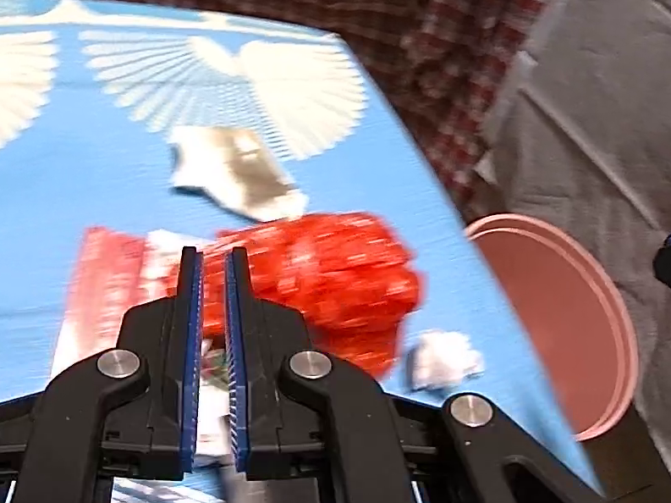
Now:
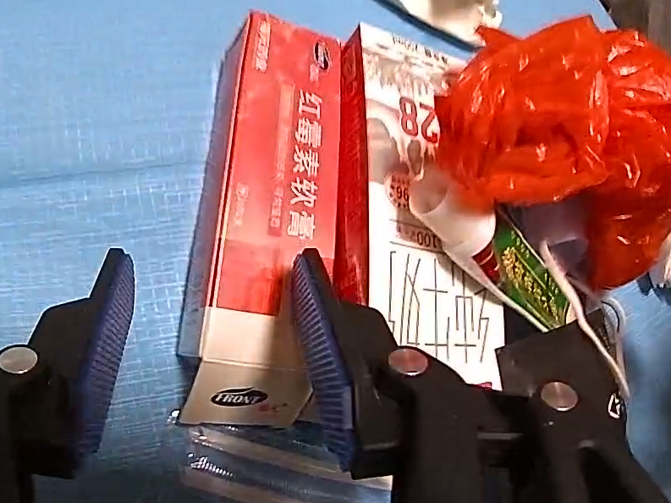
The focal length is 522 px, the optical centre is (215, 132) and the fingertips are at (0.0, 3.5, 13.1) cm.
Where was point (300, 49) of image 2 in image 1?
[115, 247]
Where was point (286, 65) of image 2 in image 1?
[105, 257]
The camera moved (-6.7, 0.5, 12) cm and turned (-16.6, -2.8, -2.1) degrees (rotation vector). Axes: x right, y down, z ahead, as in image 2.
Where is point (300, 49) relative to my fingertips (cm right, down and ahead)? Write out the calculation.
Match in image 1: (115, 247)
Lens distortion: small
With the camera's turn undone = (115, 247) rotated by (16.6, 2.8, 2.1) degrees = (142, 90)
Parallax in x = 142 − 300 = -158 px
Pixels from centre = 142 − 215 = -73 px
Depth = (focal length × move right − pixels from centre × move ahead) / parallax = (522 × (-6.7) − (-73) × 12) / (-158) = (-3497.4 − (-876)) / (-158) = -2621.4 / (-158) = 16.6 cm
Right of the camera = (x − centre x) × depth / focal length = (300 − 215) × 16.6 / 522 = 2.7 cm
Down from the camera = (y − centre y) × depth / focal length = (49 − 132) × 16.6 / 522 = -2.6 cm
From the fingertips = (right, down, depth) − fingertips = (2.7, -2.6, 16.6) − (0.0, 3.5, 13.1) = (2.7, -6.1, 3.5) cm
If I closed now, would that point be between the fingertips? no
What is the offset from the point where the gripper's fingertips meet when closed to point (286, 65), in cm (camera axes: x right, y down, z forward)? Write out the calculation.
Match in image 1: (105, 257)
Lens distortion: small
With the camera's turn undone = (105, 257) rotated by (16.6, 2.8, 2.1) degrees = (132, 100)
Parallax in x = 132 − 286 = -154 px
Pixels from centre = 132 − 215 = -83 px
Depth = (focal length × move right − pixels from centre × move ahead) / parallax = (522 × (-6.7) − (-83) × 12) / (-154) = (-3497.4 − (-996)) / (-154) = -2501.4 / (-154) = 16.2 cm
Right of the camera = (x − centre x) × depth / focal length = (286 − 215) × 16.2 / 522 = 2.2 cm
Down from the camera = (y − centre y) × depth / focal length = (65 − 132) × 16.2 / 522 = -2.1 cm
From the fingertips = (right, down, depth) − fingertips = (2.2, -2.1, 16.2) − (0.0, 3.5, 13.1) = (2.2, -5.6, 3.1) cm
If I closed now, would that point be between the fingertips? no
